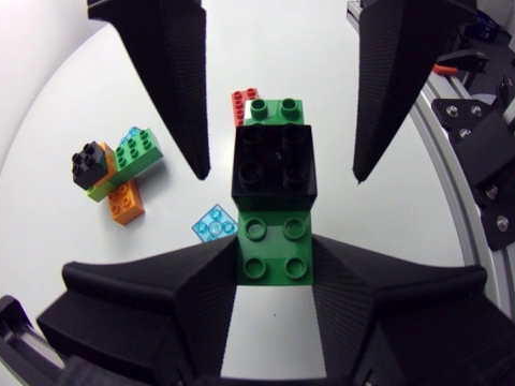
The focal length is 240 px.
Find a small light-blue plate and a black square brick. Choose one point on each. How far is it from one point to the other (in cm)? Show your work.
Small light-blue plate: pixel (215, 224), depth ≈ 19.0 cm
Black square brick: pixel (275, 165), depth ≈ 9.8 cm
Offset in the image plane ≈ 6.5 cm
Depth offset = 19.0 − 9.8 = 9.2 cm
Straight-line distance = √(offset in the image plane² + depth offset²) = √(6.5² + 9.2²) = 11.3 cm
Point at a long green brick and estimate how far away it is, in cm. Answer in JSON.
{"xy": [276, 255], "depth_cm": 10.1}
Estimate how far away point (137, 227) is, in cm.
21.6
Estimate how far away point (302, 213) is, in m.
0.109
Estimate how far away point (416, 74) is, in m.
0.065
